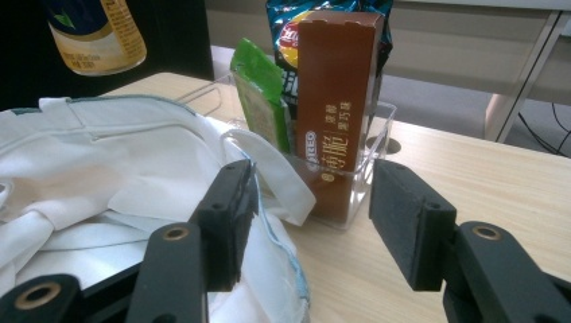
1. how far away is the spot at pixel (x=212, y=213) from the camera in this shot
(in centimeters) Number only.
7.1
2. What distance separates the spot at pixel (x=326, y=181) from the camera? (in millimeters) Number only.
269
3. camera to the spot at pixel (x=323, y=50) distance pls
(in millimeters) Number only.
206
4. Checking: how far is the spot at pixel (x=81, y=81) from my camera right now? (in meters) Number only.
1.193
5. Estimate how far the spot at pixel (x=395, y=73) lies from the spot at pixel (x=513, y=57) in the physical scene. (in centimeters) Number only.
47.7
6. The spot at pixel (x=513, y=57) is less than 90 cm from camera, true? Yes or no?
no
